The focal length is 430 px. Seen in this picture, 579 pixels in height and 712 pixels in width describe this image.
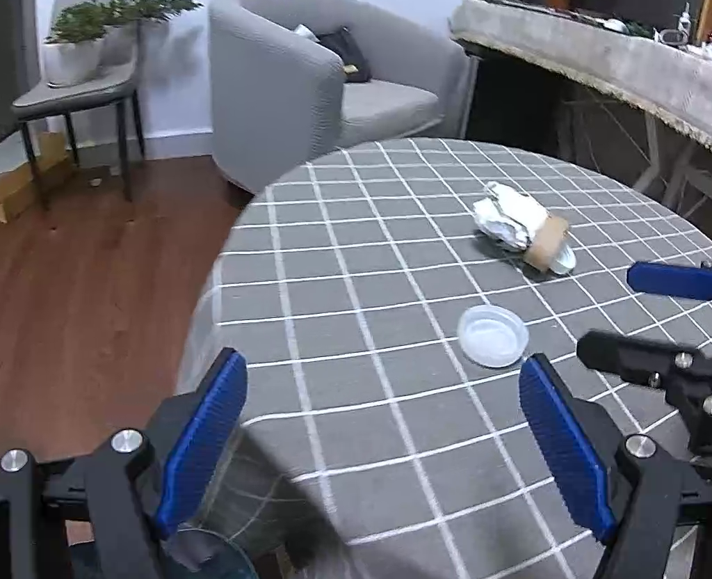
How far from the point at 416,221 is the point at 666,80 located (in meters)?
0.89

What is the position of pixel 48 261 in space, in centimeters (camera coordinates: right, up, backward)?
(-90.9, 5.5, -102.0)

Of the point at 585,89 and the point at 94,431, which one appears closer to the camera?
the point at 94,431

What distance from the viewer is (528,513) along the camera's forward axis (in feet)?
0.51

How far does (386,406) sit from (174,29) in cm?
160.9

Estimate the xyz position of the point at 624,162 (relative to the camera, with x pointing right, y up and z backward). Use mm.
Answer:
(990, 449, -1303)

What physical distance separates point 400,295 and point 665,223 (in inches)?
13.18

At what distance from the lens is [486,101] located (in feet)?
4.91

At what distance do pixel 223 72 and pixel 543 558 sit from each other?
3.910 ft

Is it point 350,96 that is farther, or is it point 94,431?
point 350,96

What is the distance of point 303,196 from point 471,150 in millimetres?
226

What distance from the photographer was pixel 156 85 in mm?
1373

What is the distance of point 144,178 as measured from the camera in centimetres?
141.1

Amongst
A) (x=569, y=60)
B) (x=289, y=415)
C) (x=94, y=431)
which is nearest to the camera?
(x=289, y=415)

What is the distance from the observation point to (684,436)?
178 millimetres

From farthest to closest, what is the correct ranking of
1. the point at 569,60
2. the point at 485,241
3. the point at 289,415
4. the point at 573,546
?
the point at 569,60 → the point at 485,241 → the point at 289,415 → the point at 573,546

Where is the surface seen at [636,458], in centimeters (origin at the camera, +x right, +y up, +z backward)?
(5.4, -3.5, -6.6)

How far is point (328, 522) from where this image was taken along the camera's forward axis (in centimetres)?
15.5

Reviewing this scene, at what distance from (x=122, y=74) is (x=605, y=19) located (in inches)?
68.38

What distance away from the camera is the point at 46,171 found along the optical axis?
48.48 inches

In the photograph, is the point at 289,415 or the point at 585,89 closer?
the point at 289,415

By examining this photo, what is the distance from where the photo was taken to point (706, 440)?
9.2 centimetres

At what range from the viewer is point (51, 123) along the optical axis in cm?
132.6
